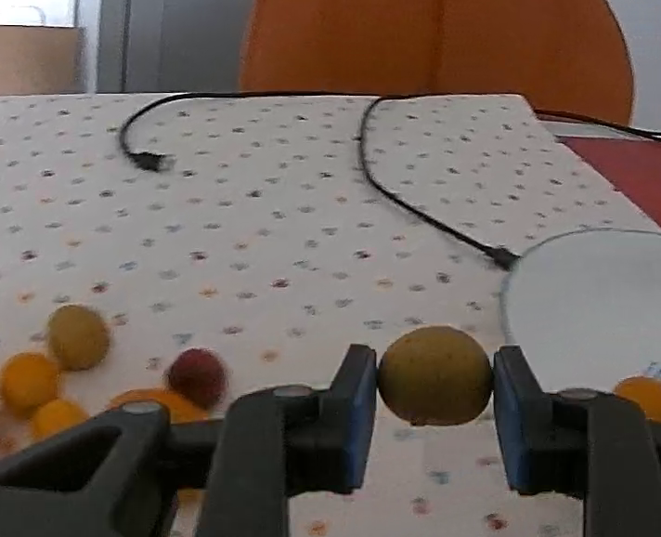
please estimate depth for the point at (411, 221)
[1] 9.1 cm [2] 39.8 cm [3] 83.2 cm [4] 19.0 cm
[2] 39.8 cm
please estimate depth for the point at (14, 333)
[1] 27.7 cm [2] 40.7 cm
[1] 27.7 cm
please estimate depth for the point at (596, 13)
[1] 17.9 cm [2] 145.8 cm [3] 36.0 cm [4] 72.5 cm
[4] 72.5 cm
please estimate depth for the point at (54, 19)
[1] 145.9 cm [2] 312.7 cm [3] 68.1 cm
[1] 145.9 cm
please estimate depth for the point at (119, 307)
[1] 143.1 cm [2] 30.2 cm [3] 311.7 cm [4] 65.7 cm
[2] 30.2 cm
please estimate depth for the point at (327, 476)
[1] 5.9 cm [2] 10.2 cm
[2] 10.2 cm
Say whether the point at (498, 150) is located less than 20 cm from the camera that shot this.
[1] No [2] Yes
[1] No
